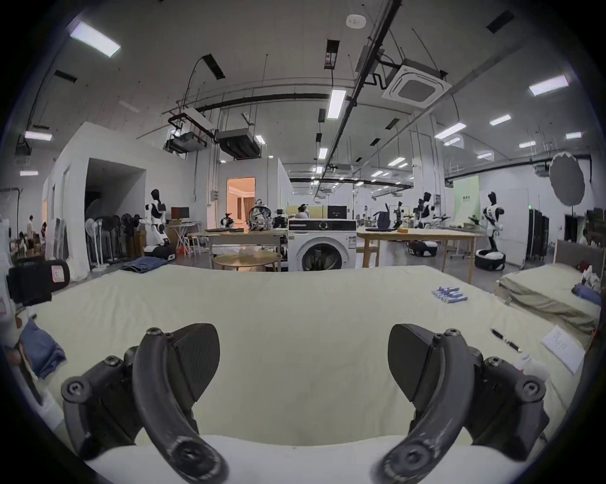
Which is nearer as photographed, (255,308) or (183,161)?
(255,308)

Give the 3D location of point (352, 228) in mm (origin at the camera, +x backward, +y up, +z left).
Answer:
(-1503, 118, -426)

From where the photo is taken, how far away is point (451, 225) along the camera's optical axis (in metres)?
3.674

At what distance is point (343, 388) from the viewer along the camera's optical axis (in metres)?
0.255

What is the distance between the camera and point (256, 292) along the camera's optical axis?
2.322 ft

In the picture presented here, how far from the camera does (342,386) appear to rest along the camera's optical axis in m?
0.261

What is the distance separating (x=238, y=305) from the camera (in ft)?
1.922

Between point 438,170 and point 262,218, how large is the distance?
277.37 inches

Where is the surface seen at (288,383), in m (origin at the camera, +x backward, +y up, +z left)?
(-0.273, -0.271, 0.028)

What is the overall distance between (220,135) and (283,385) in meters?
6.236

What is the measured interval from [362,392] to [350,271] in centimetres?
76.1

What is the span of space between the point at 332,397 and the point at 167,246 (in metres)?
4.128

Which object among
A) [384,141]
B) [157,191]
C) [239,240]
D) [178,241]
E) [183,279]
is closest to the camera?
[183,279]

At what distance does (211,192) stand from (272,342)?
22.068 ft

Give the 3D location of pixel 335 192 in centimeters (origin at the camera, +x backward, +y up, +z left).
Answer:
(-813.4, 231.9, -153.8)

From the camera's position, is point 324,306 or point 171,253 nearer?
point 324,306

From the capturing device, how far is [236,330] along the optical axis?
1.444 feet

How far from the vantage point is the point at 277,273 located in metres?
0.966

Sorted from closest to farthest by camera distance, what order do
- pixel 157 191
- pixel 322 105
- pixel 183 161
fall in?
pixel 157 191, pixel 183 161, pixel 322 105

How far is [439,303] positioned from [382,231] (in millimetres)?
1205

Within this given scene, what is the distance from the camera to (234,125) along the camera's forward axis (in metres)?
6.328

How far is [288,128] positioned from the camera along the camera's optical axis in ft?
24.419

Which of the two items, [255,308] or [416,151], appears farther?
[416,151]
